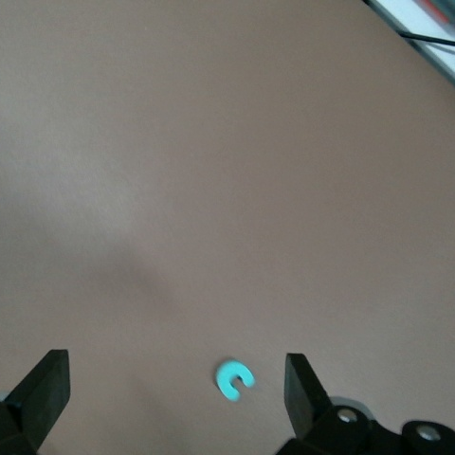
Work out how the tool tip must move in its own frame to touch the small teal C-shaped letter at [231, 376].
1.3 inches to the right, then 2.1 inches down, then 3.9 inches forward
